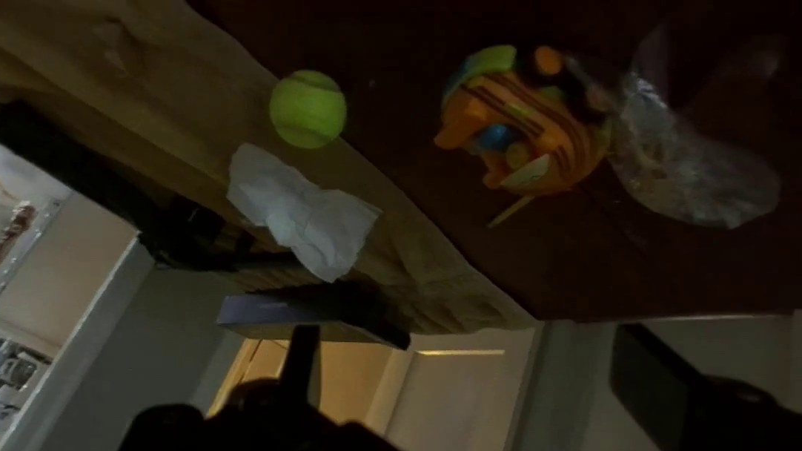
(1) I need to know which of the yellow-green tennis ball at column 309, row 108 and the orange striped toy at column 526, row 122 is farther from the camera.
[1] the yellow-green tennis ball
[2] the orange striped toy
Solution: [1] the yellow-green tennis ball
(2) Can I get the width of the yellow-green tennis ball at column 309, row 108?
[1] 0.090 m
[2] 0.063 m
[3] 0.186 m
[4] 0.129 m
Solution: [2] 0.063 m
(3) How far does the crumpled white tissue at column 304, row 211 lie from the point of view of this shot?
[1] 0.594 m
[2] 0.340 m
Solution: [1] 0.594 m
